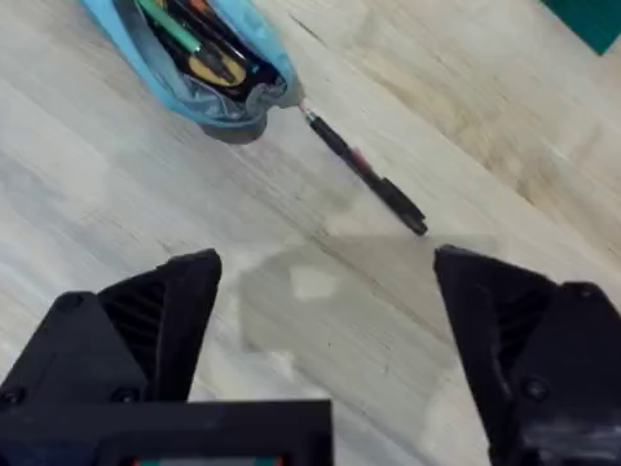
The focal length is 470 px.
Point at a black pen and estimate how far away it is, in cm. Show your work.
Position in the image: (364, 174)
Endpoints: (301, 105), (426, 230)
Apparent size = √((426 - 301)² + (230 - 105)²) = 177 px
Actual size ≈ 14.3 cm
Depth = focal length · actual size / apparent size = 470 · 14.3 / 177 = 38.0 cm
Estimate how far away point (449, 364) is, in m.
0.39
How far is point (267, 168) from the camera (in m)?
0.38
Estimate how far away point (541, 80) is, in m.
0.39
